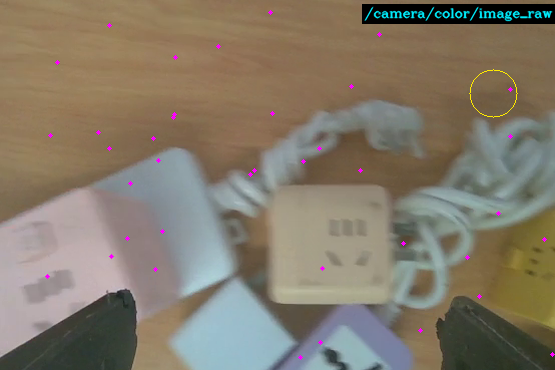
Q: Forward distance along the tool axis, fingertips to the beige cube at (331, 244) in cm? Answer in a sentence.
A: The beige cube at (331, 244) lies ahead of the gripper tips, along the gripper axis, by 8.4 centimeters.
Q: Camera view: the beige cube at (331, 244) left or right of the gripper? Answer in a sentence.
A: In this image, the beige cube at (331, 244) sits on the gripper's right.
